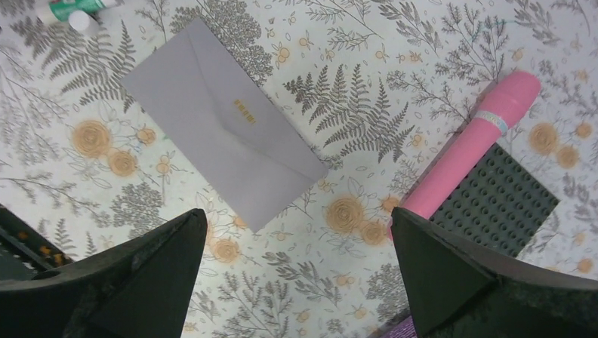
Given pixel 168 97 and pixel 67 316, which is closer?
pixel 67 316

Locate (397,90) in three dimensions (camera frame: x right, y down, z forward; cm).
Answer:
(11.4, -9.1, 37.8)

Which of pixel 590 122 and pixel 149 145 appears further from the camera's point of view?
pixel 590 122

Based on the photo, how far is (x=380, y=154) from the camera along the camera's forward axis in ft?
1.25

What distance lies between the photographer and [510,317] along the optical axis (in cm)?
6.4

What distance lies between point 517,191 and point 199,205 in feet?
1.23

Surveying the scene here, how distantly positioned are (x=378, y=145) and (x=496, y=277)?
316mm

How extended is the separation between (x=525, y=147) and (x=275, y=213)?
1.035ft

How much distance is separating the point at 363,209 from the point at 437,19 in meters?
0.24

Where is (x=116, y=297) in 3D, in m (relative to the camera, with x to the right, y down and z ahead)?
(-0.044, 0.031, 0.078)

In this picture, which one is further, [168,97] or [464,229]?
[464,229]

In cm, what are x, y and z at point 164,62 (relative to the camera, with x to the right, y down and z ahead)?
(-14.4, -11.4, 35.0)

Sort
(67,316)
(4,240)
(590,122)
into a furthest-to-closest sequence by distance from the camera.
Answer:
(590,122) → (4,240) → (67,316)

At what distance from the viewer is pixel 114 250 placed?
96 mm

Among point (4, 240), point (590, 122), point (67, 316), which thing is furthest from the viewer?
point (590, 122)

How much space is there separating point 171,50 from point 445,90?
0.31 metres

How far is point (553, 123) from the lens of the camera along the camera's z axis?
0.40 metres

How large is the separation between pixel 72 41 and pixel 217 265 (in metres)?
0.28

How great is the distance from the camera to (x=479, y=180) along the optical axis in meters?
0.38

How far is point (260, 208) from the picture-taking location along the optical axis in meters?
0.37

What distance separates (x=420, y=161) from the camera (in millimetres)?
385

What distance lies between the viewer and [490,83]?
389 millimetres

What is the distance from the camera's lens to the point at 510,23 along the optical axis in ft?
1.27
